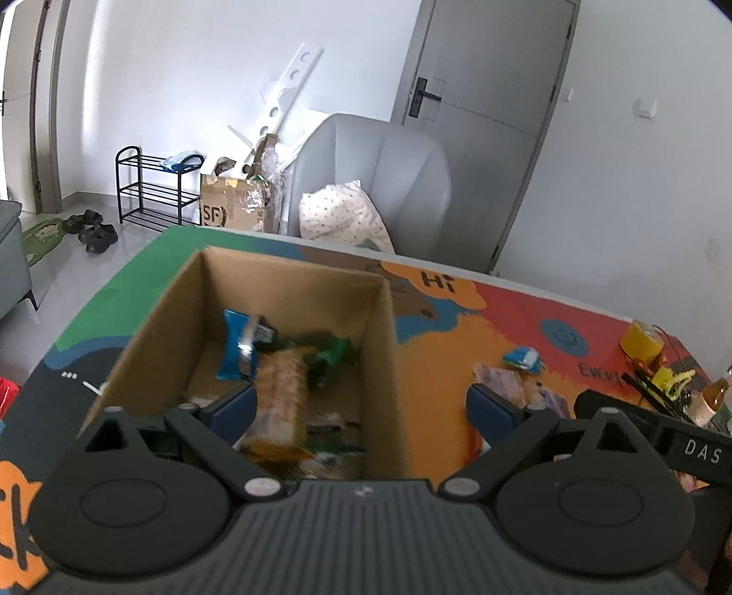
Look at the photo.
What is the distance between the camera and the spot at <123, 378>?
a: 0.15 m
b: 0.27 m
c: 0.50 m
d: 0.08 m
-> a
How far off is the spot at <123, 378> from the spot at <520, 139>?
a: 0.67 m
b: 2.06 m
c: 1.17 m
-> b
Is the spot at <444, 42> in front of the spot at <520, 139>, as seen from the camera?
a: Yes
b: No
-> a
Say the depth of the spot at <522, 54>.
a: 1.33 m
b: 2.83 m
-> a
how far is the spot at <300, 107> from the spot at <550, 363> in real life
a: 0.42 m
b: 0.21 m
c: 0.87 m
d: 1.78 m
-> d
